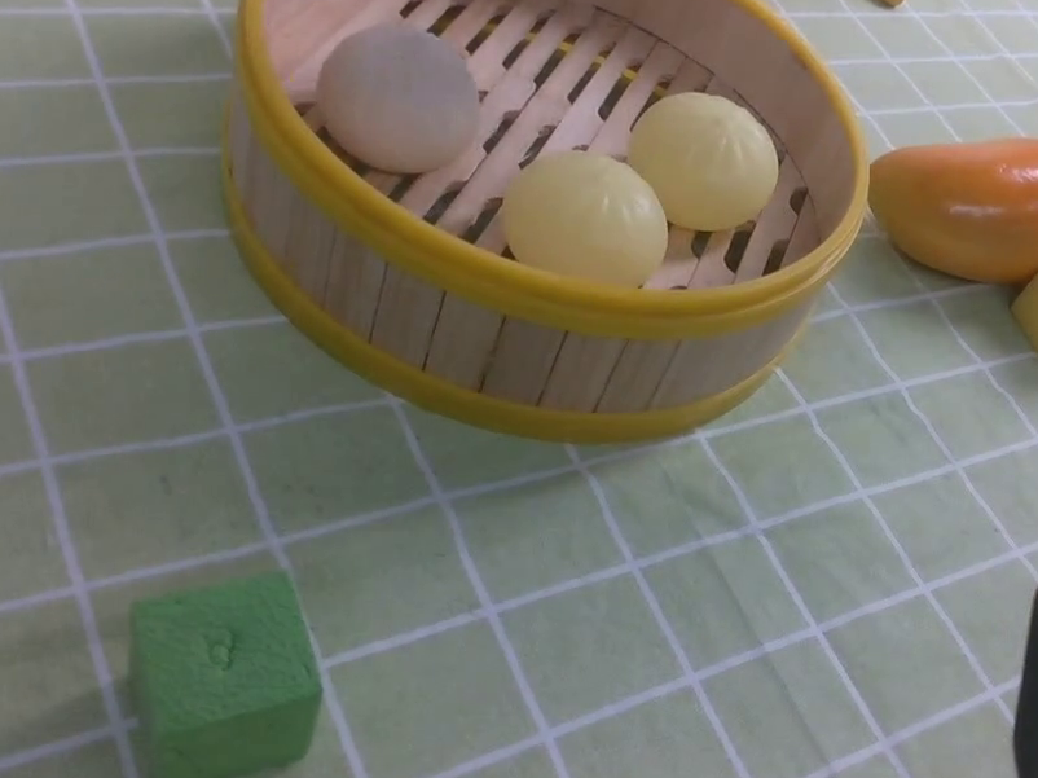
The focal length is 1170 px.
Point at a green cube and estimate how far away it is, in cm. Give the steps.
Position in the image: (225, 676)
Edges: (203, 589), (244, 774)
Span in the image = sqrt((244 - 203)**2 + (774 - 589)**2) = 189 px
Actual span ~ 4.5 cm
Depth = focal length * actual span / span in the image = 1170 * 4.5 / 189 = 27.9 cm
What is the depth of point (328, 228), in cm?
33.9
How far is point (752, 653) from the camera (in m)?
0.355
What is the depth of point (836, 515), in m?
0.404
